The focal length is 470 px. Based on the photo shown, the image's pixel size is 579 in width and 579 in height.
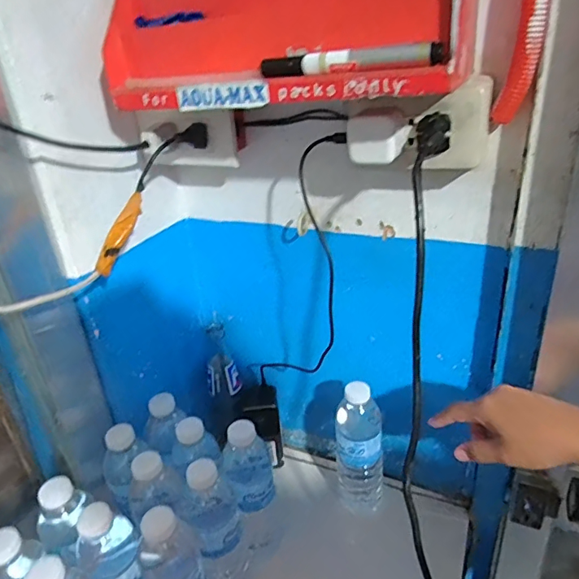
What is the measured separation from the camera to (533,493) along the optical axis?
1.725ft

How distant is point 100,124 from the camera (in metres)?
0.490

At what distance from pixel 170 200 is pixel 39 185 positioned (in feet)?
0.631

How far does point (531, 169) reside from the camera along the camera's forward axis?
415 mm

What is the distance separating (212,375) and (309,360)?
149 mm

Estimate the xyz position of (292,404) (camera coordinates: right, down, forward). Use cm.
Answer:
(0.4, 18.0, 73.6)

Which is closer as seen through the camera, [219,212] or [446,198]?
[446,198]

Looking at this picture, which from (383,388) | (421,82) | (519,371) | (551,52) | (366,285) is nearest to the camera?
(421,82)

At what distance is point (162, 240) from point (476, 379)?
0.432 meters

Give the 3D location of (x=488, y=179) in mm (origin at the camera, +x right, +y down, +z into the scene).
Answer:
(193, -107, 457)

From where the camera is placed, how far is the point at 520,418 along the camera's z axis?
0.417 meters

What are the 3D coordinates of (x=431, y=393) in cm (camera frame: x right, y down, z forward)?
(18.3, 13.5, 60.7)

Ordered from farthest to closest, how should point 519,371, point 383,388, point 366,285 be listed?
point 383,388 → point 366,285 → point 519,371

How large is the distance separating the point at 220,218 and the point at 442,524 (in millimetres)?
510

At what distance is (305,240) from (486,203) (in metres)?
0.208

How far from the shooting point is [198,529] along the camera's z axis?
1.649 feet

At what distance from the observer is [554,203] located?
1.356 ft

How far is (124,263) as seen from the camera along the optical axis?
1.838ft

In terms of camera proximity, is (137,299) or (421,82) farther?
(137,299)

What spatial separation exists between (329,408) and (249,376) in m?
0.133

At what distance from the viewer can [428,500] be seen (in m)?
0.664

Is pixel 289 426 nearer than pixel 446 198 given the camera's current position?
No

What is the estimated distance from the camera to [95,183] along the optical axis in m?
0.491
